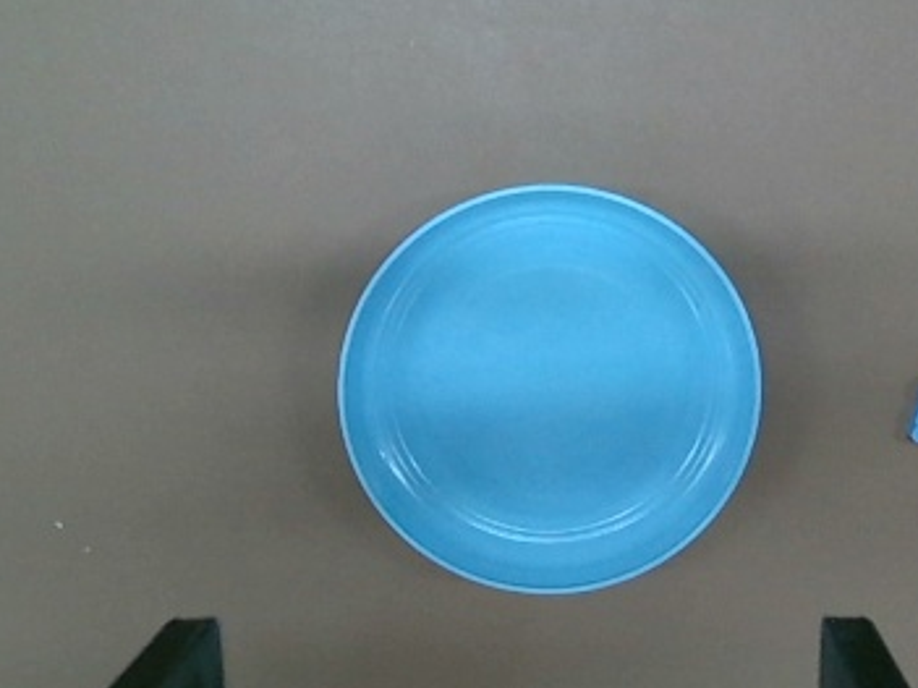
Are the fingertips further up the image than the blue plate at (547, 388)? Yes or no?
no
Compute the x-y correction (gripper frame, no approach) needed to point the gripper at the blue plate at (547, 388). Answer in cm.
left: 1.0 cm, down: 3.0 cm
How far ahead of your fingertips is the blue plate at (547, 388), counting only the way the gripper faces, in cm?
32.8 cm
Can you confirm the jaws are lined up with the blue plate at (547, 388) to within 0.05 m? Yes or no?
yes
